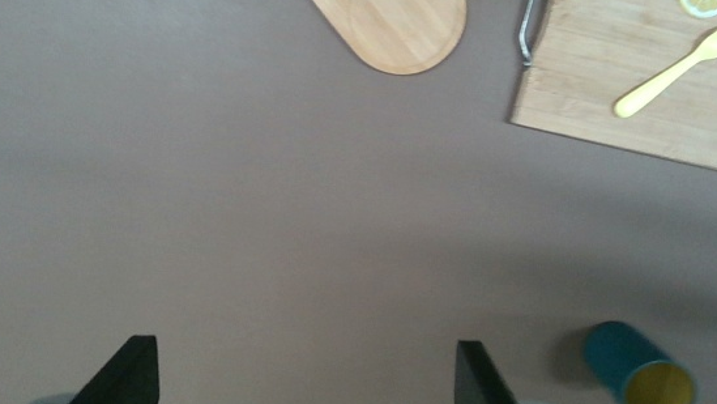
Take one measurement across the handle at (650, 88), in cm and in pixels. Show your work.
Physical size ≈ 10.6 cm
Endpoints: (615, 114), (696, 56)
Size in the image = √((696 − 615)² + (114 − 56)²) = 100 px
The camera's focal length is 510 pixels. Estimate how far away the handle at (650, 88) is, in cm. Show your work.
Depth = focal length × physical size ÷ size in the image = 510 × 10.6 ÷ 100 = 54.1 cm
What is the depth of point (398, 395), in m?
0.655
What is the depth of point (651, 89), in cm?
55.9
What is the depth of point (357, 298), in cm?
63.0
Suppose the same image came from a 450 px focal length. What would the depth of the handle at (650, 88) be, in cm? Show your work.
Depth = focal length × physical size ÷ size in the image = 450 × 10.6 ÷ 100 = 47.7 cm
